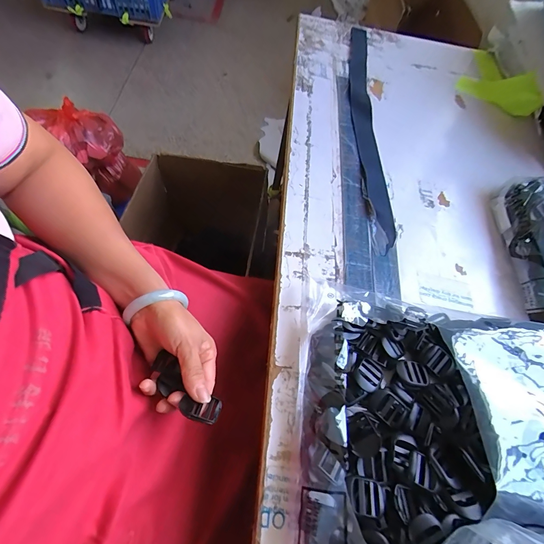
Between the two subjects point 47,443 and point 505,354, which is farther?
point 505,354

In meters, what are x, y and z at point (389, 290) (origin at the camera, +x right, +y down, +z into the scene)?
(0.159, 0.026, 0.421)

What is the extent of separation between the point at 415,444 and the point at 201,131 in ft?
5.312

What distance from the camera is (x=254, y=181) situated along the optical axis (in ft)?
3.094

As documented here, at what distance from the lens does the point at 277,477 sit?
30.2 centimetres

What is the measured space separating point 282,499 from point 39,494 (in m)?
0.198

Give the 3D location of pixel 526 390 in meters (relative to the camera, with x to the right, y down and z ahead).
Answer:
(0.255, 0.118, 0.311)

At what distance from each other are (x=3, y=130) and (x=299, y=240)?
328 millimetres

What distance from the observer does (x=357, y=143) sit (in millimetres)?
553

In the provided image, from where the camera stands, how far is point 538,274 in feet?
1.360

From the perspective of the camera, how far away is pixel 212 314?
1.435 feet

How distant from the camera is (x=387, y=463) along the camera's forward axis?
0.305 metres

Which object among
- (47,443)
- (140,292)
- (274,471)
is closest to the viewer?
(47,443)

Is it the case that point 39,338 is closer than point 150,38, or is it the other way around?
point 39,338

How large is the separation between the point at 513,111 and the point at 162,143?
1363 mm

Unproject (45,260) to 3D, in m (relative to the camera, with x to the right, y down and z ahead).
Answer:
(-0.215, -0.011, 0.294)

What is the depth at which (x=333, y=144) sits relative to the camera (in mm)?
546

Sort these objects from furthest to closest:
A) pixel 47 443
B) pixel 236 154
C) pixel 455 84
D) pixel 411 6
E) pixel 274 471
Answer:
1. pixel 236 154
2. pixel 411 6
3. pixel 455 84
4. pixel 274 471
5. pixel 47 443

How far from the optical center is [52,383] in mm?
241

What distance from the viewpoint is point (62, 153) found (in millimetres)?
346

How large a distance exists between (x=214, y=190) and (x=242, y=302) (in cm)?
66.7

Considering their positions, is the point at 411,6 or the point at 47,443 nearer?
the point at 47,443

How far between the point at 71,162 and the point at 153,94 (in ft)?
5.240
